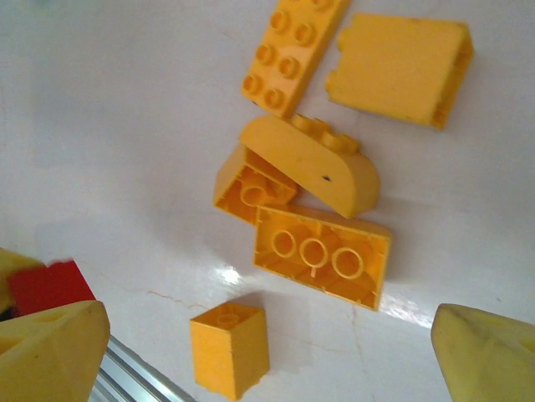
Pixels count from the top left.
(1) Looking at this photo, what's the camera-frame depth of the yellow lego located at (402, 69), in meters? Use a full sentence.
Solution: The distance from the camera to the yellow lego located at (402, 69) is 0.108 m.
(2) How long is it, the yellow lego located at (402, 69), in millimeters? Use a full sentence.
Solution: The longest visible dimension of the yellow lego located at (402, 69) is 48 mm.
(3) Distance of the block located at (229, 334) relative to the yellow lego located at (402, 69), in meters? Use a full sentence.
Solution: The direct distance between the yellow lego located at (402, 69) and the block located at (229, 334) works out to 0.144 m.
